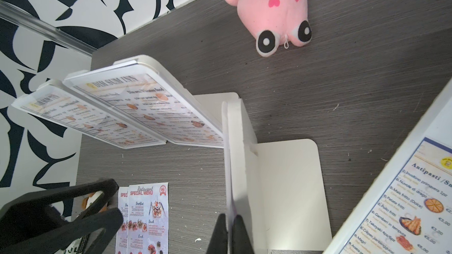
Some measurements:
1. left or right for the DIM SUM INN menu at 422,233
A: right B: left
A: right
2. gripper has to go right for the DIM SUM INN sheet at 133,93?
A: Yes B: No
B: No
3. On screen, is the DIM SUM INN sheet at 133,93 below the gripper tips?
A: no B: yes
A: no
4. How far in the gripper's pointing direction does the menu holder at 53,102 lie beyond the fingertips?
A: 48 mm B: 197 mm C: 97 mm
B: 197 mm
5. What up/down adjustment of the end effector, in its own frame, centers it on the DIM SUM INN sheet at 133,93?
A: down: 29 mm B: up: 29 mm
B: up: 29 mm
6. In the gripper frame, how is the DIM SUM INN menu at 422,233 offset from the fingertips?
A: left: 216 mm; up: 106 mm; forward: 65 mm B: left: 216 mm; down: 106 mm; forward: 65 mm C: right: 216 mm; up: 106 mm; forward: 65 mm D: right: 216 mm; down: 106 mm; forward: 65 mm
D: right: 216 mm; down: 106 mm; forward: 65 mm
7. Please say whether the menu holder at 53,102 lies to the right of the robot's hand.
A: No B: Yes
A: No
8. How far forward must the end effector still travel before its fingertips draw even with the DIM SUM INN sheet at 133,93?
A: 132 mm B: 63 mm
A: 132 mm
